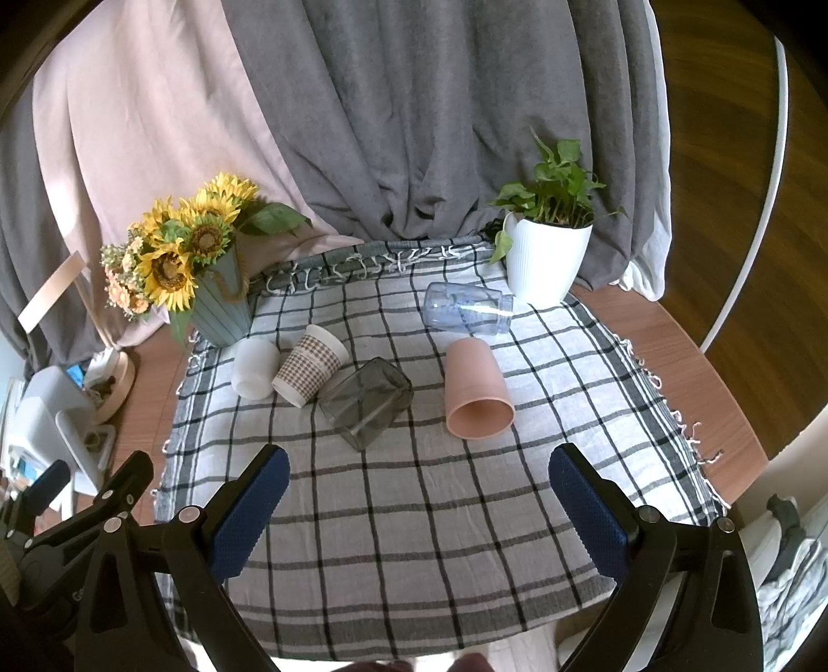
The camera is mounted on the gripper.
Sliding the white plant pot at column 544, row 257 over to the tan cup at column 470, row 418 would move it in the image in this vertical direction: down.
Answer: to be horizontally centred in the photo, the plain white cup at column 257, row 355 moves right.
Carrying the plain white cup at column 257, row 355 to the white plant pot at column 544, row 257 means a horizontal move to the right in the frame.
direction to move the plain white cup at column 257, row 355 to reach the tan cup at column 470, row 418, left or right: right
